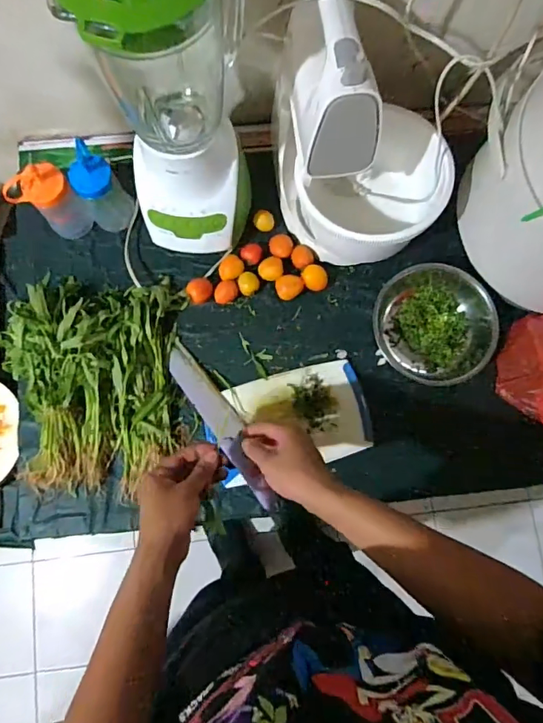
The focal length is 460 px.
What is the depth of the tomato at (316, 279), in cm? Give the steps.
Opposite edges: (314, 263), (314, 292)
True span ≈ 4.5 cm
Span in pixels = 292 − 263 = 29 px
Depth = focal length × true span ÷ span in pixels = 460 × 4.5 ÷ 29 = 71.4 cm
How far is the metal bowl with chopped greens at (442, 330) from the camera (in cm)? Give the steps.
Opposite edges: (372, 324), (500, 325)
True span ≈ 19.3 cm
Span in pixels = √((500 − 372)² + (325 − 324)²) = 128 px
Depth = focal length × true span ÷ span in pixels = 460 × 19.3 ÷ 128 = 69.4 cm
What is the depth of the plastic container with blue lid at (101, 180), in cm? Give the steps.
Opposite edges: (74, 139), (131, 221)
True span ≈ 15.0 cm
Span in pixels = √((131 − 74)² + (221 − 139)²) = 100 px
Depth = focal length × true span ÷ span in pixels = 460 × 15.0 ÷ 100 = 69.0 cm
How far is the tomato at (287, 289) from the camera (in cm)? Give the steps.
Opposite edges: (275, 287), (304, 287)
True span ≈ 4.7 cm
Span in pixels = 304 − 275 = 29 px
Depth = focal length × true span ÷ span in pixels = 460 × 4.7 ÷ 29 = 74.6 cm
